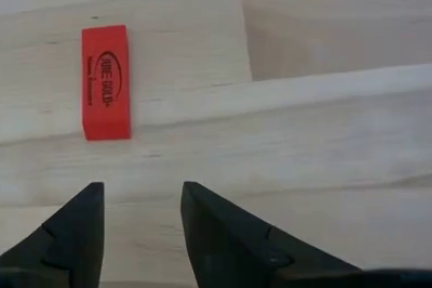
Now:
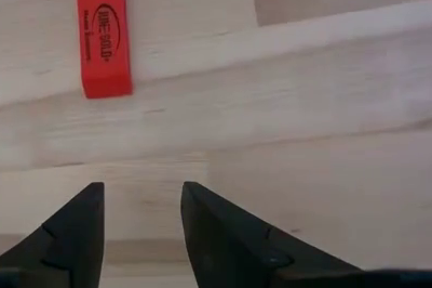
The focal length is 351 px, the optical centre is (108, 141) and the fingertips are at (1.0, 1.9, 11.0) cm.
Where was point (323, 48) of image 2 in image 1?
[313, 104]
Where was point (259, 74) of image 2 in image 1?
[252, 125]
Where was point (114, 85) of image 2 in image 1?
[114, 129]
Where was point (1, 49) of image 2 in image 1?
[6, 88]
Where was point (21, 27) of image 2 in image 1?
[26, 68]
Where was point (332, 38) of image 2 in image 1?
[321, 96]
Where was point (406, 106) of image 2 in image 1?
[390, 164]
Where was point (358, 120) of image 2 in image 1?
[345, 175]
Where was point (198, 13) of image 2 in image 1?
[196, 65]
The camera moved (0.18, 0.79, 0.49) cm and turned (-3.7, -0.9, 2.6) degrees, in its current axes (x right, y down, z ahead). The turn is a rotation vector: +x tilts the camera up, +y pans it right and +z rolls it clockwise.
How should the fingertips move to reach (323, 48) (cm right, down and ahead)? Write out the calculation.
In image 1: (313, 104)
Lens distortion: small
Corrected for the turn = (313, 104) rotated by (3.7, 0.9, -2.6) degrees = (320, 71)
Parallax in y = 71 − 48 = 23 px
Pixels from centre = 71 − 141 = -70 px
Depth = (focal length × move down − pixels from centre × move ahead) ÷ parallax = (351 × 0.79 − (-70) × 0.49) ÷ 23 = (277.29 − (-34.3)) ÷ 23 = 311.59 ÷ 23 = 13.5 cm
Right of the camera = (x − centre x) × depth ÷ focal length = (323 − 108) × 13.5 ÷ 351 = 8.3 cm
Down from the camera = (y − centre y) × depth ÷ focal length = (48 − 141) × 13.5 ÷ 351 = -3.6 cm
From the fingertips = (right, down, depth) − fingertips = (8.3, -3.6, 13.5) − (1.0, 1.9, 11.0) = (7.3, -5.5, 2.5) cm
If I closed now, would that point be between the fingertips? no
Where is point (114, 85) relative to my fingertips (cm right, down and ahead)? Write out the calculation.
In image 1: (114, 129)
Lens distortion: small
Corrected for the turn = (114, 129) rotated by (3.7, 0.9, -2.6) degrees = (118, 106)
Parallax in y = 106 − 85 = 21 px
Pixels from centre = 106 − 141 = -35 px
Depth = (focal length × move down − pixels from centre × move ahead) ÷ parallax = (351 × 0.79 − (-35) × 0.49) ÷ 21 = (277.29 − (-17.15)) ÷ 21 = 294.44 ÷ 21 = 14.0 cm
Right of the camera = (x − centre x) × depth ÷ focal length = (114 − 108) × 14.0 ÷ 351 = 0.2 cm
Down from the camera = (y − centre y) × depth ÷ focal length = (85 − 141) × 14.0 ÷ 351 = -2.2 cm
From the fingertips = (right, down, depth) − fingertips = (0.2, -2.2, 14.0) − (1.0, 1.9, 11.0) = (-0.8, -4.1, 3.0) cm
If I closed now, would that point be between the fingertips? no
